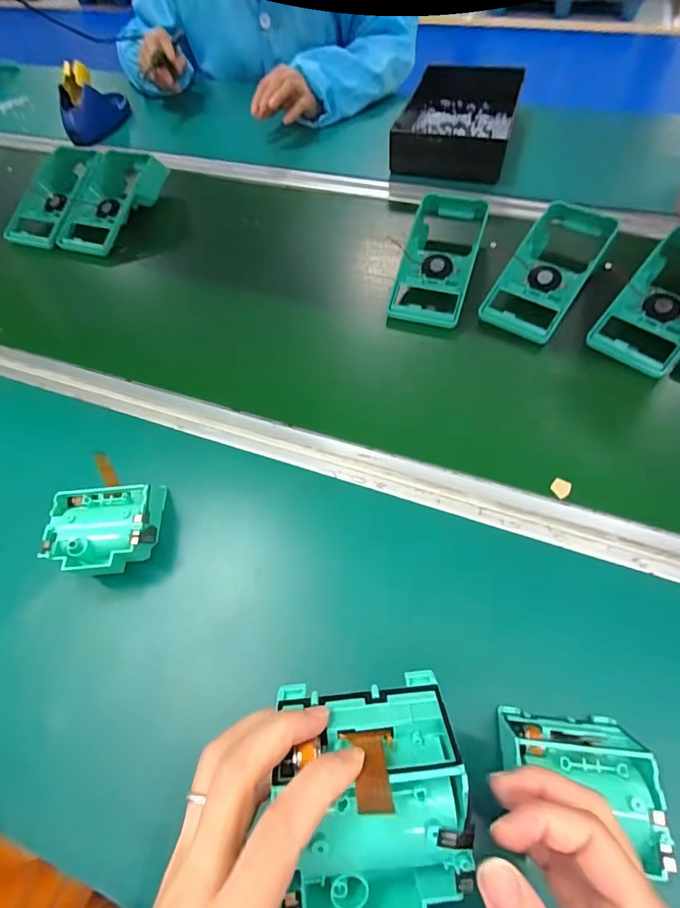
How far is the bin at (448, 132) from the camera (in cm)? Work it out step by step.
Opposite edges: (391, 125), (512, 125)
Physical size ≈ 18.2 cm
Size in the image = 512 − 391 = 121 px
Focal length ≈ 450 px
Distance = focal length × physical size ÷ size in the image = 450 × 18.2 ÷ 121 = 67.7 cm
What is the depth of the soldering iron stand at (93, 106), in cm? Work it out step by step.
Opposite edges: (78, 61), (78, 146)
Physical size ≈ 14.7 cm
Size in the image = 146 − 61 = 85 px
Distance = focal length × physical size ÷ size in the image = 450 × 14.7 ÷ 85 = 77.8 cm
